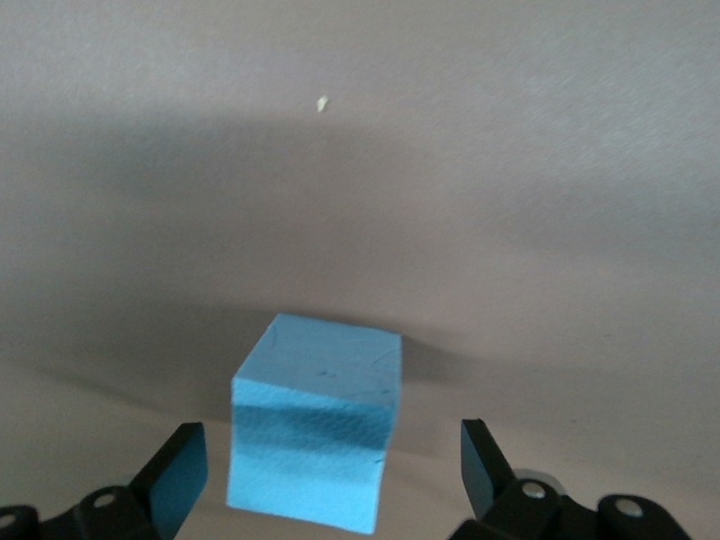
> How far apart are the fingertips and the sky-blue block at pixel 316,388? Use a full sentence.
The straight-line distance between the gripper tips and the sky-blue block at pixel 316,388 is 24 millimetres.
